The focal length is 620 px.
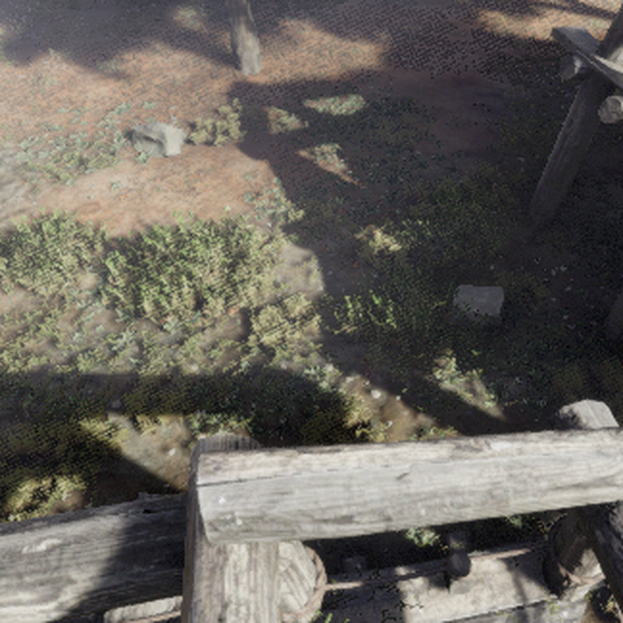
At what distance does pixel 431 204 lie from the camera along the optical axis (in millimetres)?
9514

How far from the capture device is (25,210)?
10025mm

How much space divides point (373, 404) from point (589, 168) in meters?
6.10

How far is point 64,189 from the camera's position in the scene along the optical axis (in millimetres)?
10336

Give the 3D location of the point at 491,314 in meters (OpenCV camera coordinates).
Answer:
(2.31, 0.02, 7.58)

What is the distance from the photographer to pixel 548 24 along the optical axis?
1412 centimetres

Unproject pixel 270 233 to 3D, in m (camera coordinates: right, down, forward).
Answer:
(-0.55, -1.19, 9.29)

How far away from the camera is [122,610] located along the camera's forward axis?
550 centimetres

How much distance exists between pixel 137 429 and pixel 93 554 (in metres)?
3.76

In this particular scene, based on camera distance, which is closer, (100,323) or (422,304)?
(422,304)

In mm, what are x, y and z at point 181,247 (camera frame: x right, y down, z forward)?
(-1600, -874, 8310)

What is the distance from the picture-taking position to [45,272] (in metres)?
8.65

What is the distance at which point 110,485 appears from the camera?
6789mm

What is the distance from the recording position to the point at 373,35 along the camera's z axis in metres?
13.8

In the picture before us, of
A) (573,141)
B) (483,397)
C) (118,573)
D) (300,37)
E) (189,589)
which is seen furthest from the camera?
(300,37)

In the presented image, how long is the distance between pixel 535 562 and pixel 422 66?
1045cm

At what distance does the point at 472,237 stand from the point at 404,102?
4297mm

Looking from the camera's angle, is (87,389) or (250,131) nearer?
(87,389)

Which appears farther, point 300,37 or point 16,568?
point 300,37

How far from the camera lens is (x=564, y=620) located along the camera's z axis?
210 inches

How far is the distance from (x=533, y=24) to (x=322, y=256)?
9.87 meters

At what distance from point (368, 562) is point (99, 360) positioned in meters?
4.01

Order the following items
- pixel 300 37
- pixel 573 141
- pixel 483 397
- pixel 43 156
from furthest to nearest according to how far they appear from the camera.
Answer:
pixel 300 37 > pixel 43 156 > pixel 573 141 > pixel 483 397
